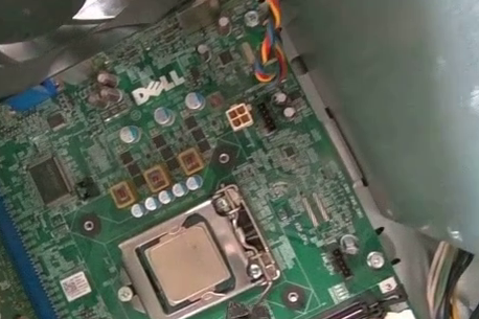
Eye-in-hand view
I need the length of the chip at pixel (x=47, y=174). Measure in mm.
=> About 21 mm.
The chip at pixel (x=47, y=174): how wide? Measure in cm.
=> About 1.5 cm.
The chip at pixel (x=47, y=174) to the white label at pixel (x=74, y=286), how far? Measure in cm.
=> About 5.8 cm.
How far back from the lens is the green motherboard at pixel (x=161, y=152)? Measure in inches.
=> About 8.1 in.
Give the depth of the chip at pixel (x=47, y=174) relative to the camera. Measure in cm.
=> About 20.6 cm.
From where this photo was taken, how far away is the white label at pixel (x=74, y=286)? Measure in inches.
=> About 8.1 in.
